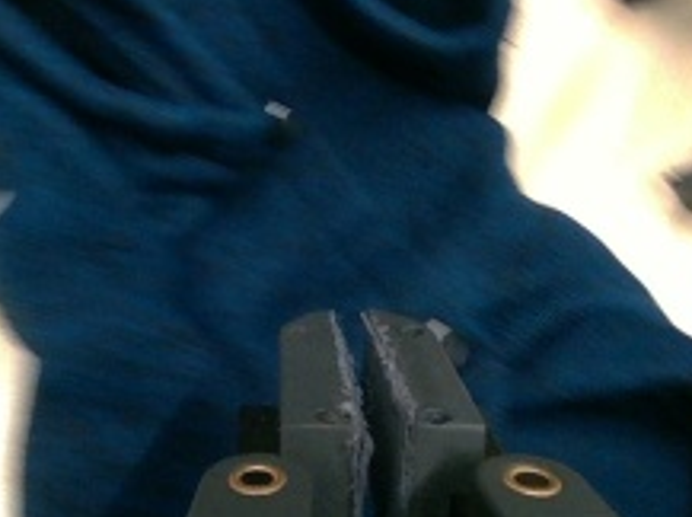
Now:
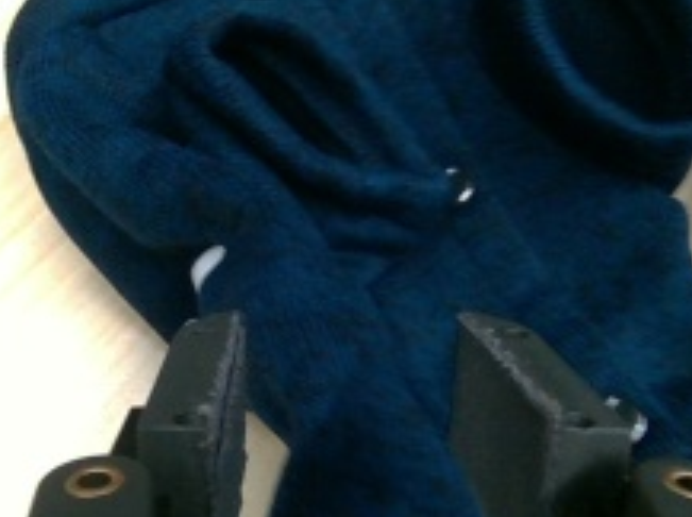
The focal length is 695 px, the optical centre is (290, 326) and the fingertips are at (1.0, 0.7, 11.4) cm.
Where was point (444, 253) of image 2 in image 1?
[266, 189]
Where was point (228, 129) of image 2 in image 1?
[3, 63]
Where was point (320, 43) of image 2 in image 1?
out of view
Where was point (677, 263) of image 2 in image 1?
[498, 183]
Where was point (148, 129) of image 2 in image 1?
out of view
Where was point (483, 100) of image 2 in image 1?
[299, 32]
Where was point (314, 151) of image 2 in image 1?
[106, 85]
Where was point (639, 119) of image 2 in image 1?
[448, 42]
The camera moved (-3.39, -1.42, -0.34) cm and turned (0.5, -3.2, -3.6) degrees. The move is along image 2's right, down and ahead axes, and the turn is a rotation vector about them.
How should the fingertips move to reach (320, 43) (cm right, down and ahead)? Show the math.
Same point in image 1: out of view, so can't triangulate
Estimated depth ≈ 17.8 cm
Right of the camera = (x - centre x) × depth / focal length = (320 - 290) × 17.8 / 695 = 0.8 cm
Down from the camera = (y - centre y) × depth / focal length = (43 - 326) × 17.8 / 695 = -7.2 cm
From the fingertips = (right, down, depth) - fingertips = (0.8, -7.2, 17.8) - (1.0, 0.7, 11.4) = (-0.2, -7.9, 6.4) cm
Between the fingers? no
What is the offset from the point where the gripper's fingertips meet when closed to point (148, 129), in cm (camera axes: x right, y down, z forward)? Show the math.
Same point in image 1: out of view, so can't triangulate
Estimated depth ≈ 17.7 cm
Right of the camera = (x - centre x) × depth / focal length = (148 - 290) × 17.7 / 695 = -3.6 cm
Down from the camera = (y - centre y) × depth / focal length = (129 - 326) × 17.7 / 695 = -5.0 cm
From the fingertips = (right, down, depth) - fingertips = (-3.6, -5.0, 17.7) - (1.0, 0.7, 11.4) = (-4.6, -5.7, 6.3) cm
Between the fingers? no
